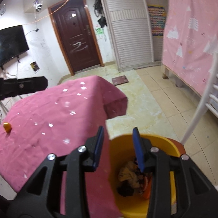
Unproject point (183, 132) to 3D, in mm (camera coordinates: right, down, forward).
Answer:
(714, 236, 797)

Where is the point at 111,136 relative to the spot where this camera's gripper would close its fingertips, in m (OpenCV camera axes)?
(0.013, 0.245, 0.886)

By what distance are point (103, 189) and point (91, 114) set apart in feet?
0.52

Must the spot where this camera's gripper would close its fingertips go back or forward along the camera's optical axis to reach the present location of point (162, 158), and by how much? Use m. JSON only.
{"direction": "back", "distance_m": 0.067}

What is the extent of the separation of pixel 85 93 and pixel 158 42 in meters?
2.07

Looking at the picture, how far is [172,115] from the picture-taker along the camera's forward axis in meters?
0.97

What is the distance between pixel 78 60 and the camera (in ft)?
7.58

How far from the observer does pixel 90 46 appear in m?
2.10

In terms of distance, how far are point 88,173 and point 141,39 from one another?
2019 mm

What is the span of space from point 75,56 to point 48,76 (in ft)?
2.78

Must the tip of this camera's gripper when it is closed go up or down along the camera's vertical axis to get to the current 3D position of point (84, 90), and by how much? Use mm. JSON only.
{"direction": "up", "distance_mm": 83}

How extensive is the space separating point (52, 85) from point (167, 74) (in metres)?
2.27

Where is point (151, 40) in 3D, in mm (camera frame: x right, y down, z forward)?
(761, -1281, 1491)

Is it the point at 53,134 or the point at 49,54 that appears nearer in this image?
the point at 53,134

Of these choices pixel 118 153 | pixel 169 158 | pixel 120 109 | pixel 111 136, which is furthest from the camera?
pixel 111 136

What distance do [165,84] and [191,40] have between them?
0.82 metres

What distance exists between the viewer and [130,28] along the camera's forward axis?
1.36 m

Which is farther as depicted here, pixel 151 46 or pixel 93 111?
pixel 151 46

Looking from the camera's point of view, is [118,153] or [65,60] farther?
[65,60]

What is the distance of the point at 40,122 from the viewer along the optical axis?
0.23 meters

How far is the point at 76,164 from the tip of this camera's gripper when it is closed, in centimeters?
7.6

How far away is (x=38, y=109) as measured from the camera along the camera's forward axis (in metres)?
0.28

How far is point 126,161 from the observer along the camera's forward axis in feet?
1.24

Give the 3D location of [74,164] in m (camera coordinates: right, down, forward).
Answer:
(-0.025, 0.039, 0.063)

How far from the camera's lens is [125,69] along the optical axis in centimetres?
191.1

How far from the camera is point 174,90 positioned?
122.3 cm

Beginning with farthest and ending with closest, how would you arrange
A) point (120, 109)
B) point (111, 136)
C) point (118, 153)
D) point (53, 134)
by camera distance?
point (111, 136), point (120, 109), point (118, 153), point (53, 134)
